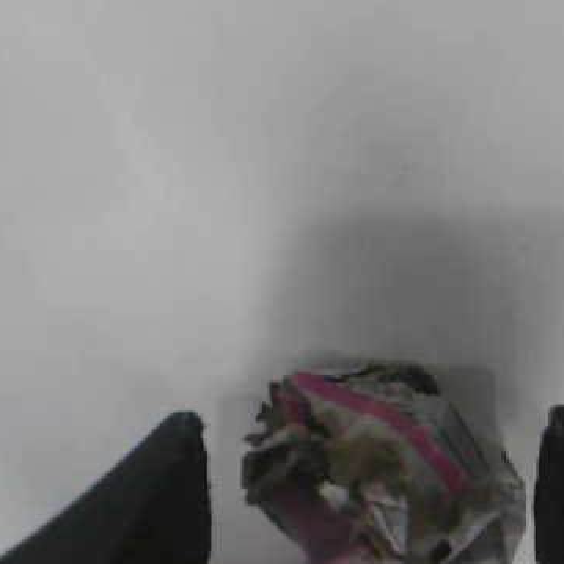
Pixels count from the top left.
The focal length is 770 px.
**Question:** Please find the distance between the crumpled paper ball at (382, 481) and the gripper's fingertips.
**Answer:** 1.7 centimetres.

